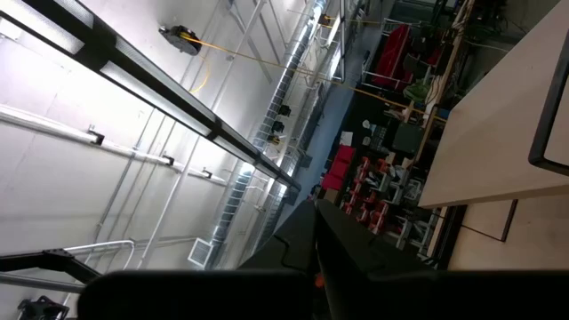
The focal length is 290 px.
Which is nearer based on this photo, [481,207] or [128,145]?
[481,207]

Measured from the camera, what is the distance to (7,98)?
5.421ft

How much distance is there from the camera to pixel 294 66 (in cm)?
429.9

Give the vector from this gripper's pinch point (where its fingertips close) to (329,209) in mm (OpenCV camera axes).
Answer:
(4, -3, -16)

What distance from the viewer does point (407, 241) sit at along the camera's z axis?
2.165 meters

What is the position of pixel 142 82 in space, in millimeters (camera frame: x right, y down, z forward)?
(-759, -422, 1521)

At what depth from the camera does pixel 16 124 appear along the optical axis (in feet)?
5.665

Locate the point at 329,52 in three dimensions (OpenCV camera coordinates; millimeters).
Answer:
(740, -1849, 4844)

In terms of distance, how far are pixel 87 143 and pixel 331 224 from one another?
8.489 feet

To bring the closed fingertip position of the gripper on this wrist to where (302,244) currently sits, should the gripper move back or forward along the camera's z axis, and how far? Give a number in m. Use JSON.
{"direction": "back", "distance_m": 0.040}

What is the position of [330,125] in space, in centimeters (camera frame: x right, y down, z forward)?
(77.8, -62.3, 501.4)

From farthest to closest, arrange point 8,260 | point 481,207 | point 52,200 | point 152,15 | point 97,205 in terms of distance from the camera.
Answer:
point 97,205, point 152,15, point 52,200, point 8,260, point 481,207

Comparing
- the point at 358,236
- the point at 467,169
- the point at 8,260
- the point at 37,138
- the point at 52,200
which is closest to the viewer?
the point at 358,236

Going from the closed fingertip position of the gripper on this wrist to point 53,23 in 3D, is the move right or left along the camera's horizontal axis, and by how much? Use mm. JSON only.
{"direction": "left", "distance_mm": 870}

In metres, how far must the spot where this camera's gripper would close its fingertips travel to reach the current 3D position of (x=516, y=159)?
0.222

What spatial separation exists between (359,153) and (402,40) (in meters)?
2.765

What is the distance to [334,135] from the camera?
4977 mm

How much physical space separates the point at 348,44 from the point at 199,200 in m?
3.616

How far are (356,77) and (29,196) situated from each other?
450.7 cm

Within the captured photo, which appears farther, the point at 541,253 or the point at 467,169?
the point at 541,253

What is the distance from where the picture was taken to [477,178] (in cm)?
30.0

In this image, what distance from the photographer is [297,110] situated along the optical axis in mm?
4805

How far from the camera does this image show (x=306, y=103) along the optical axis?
4.859 meters

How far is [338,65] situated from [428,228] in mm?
3567

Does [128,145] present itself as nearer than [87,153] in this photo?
No

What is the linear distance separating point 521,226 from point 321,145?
4596mm

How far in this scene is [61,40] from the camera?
1.123m
